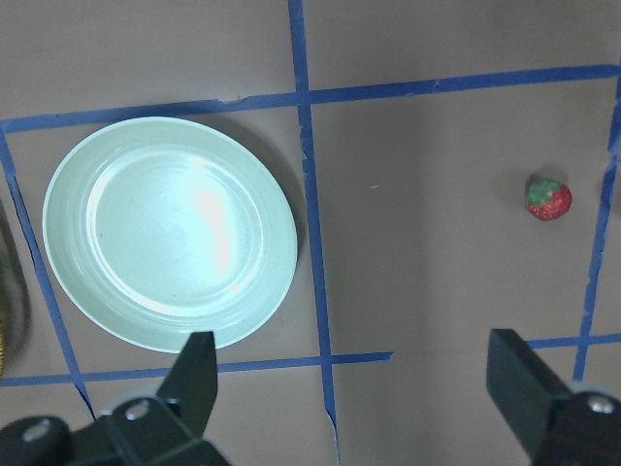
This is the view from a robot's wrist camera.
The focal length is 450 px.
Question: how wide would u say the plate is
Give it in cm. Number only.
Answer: 19.5

